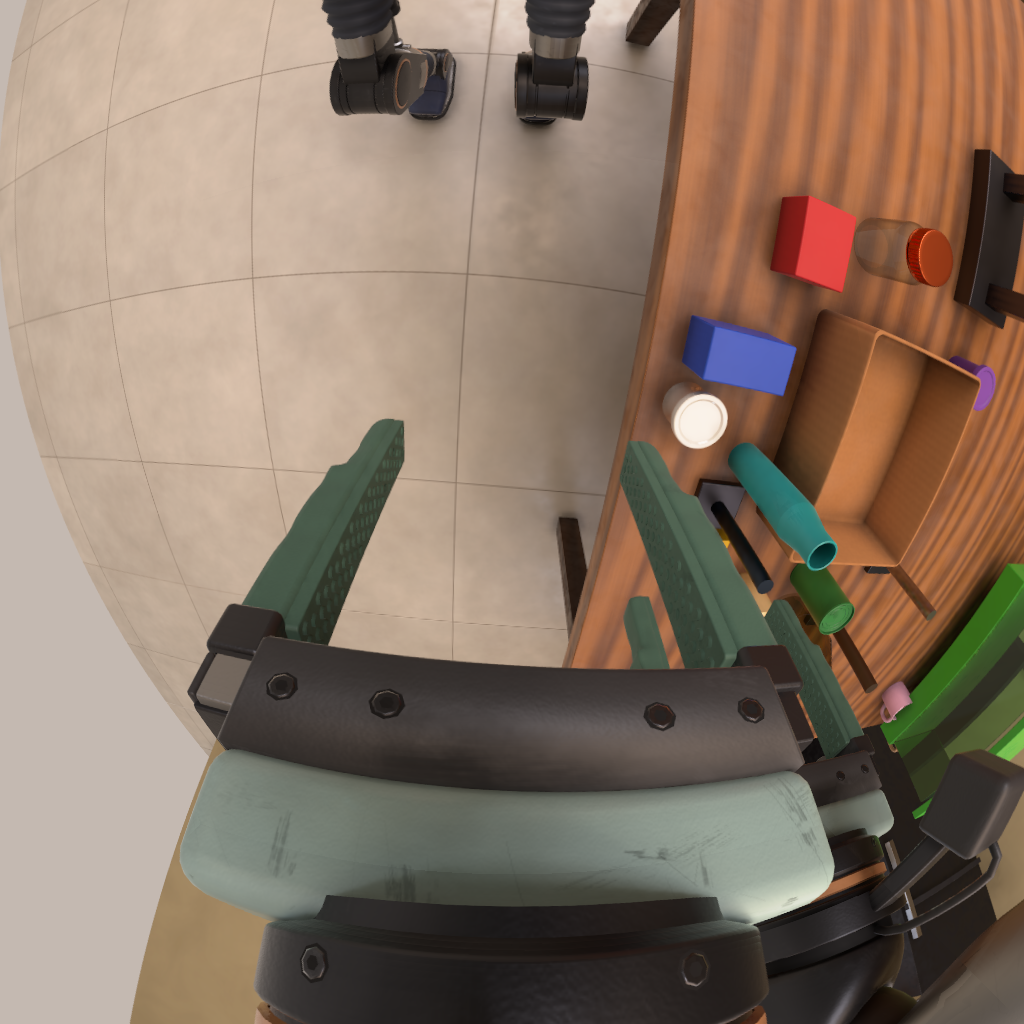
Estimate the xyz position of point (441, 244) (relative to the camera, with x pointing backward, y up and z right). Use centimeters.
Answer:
(-99.0, 65.5, -17.3)

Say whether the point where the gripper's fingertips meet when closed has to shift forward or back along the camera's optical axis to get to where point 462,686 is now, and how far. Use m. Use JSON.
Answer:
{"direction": "back", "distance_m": 0.107}

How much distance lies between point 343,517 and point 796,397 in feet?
1.618

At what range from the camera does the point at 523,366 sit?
1167 mm

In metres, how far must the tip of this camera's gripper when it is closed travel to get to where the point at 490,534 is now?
1.303

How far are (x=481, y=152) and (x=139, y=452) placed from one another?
4.905 ft

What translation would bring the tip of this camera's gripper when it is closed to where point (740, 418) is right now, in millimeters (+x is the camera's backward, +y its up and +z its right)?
(-285, 79, 247)

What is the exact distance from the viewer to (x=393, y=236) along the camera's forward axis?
97.4cm

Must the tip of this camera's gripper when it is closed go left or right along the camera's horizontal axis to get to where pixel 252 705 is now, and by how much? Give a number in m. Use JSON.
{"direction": "left", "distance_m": 0.036}

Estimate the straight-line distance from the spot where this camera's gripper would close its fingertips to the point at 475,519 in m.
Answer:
1.273

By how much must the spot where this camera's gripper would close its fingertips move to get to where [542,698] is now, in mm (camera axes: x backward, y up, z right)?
(108, -48, 3)

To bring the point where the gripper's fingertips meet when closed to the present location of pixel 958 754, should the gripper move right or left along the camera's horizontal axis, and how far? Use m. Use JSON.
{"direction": "right", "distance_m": 0.117}

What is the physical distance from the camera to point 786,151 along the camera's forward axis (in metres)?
0.291

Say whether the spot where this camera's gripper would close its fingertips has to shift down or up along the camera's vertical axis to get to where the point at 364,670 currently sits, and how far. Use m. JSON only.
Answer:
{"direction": "down", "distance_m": 0.045}

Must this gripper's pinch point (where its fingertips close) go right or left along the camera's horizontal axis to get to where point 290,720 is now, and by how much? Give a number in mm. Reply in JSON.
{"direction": "left", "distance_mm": 30}

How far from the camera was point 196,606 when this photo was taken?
5.602ft

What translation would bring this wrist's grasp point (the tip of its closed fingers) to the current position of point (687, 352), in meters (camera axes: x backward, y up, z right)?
(-0.238, 0.131, 0.168)

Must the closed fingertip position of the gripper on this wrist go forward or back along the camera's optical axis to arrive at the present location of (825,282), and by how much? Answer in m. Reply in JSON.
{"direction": "forward", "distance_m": 0.153}

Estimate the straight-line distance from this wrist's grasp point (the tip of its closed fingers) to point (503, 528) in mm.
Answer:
1287

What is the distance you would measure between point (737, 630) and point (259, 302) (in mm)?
1354
